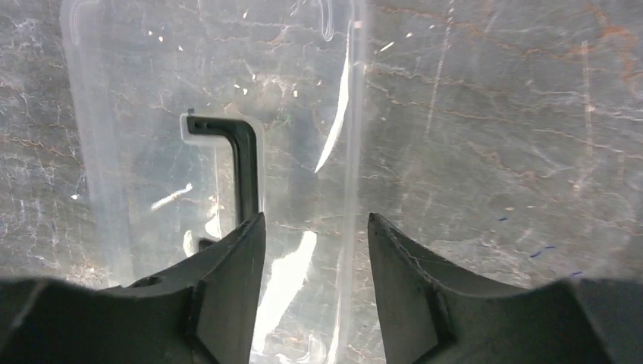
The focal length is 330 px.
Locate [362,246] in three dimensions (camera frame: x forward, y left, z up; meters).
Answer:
(0.217, -0.028, -0.042)

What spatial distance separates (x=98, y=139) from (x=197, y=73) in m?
0.087

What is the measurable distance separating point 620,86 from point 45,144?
359 millimetres

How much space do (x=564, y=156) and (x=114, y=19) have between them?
281 millimetres

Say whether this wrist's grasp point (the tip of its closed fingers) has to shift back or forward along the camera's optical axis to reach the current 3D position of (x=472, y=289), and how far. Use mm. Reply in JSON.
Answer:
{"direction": "back", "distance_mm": 83}

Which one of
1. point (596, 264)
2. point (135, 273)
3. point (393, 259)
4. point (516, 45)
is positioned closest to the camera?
point (393, 259)

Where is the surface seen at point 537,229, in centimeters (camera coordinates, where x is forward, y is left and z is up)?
(20.0, -13.4, -2.8)

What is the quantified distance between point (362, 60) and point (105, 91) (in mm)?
167

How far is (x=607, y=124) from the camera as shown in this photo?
0.180m

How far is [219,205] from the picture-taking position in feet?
0.730

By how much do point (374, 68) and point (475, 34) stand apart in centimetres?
5.7

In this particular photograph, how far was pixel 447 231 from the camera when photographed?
0.207m

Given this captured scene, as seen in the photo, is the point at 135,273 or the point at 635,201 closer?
the point at 635,201

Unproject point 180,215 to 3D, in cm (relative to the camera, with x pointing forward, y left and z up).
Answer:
(22.9, 9.8, -2.3)

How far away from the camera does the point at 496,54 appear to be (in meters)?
0.179

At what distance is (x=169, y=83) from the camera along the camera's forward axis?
0.206m

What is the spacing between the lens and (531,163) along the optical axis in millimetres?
190

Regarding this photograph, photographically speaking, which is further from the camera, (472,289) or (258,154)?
(258,154)

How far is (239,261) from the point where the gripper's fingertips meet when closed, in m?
0.051

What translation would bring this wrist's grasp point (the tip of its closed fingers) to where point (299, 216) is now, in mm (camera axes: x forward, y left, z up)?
(68, 12, -5)

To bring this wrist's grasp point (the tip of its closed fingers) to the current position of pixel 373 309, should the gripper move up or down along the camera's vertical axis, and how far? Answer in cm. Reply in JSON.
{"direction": "down", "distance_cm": 7.1}

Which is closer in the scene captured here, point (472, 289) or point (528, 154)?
point (472, 289)

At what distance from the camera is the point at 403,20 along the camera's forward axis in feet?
0.593

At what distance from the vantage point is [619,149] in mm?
183

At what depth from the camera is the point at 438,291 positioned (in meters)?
0.067

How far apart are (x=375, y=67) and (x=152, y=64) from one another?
0.455 ft

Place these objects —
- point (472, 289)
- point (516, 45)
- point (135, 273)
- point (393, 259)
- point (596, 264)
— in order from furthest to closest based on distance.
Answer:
point (135, 273) > point (596, 264) > point (516, 45) > point (393, 259) > point (472, 289)
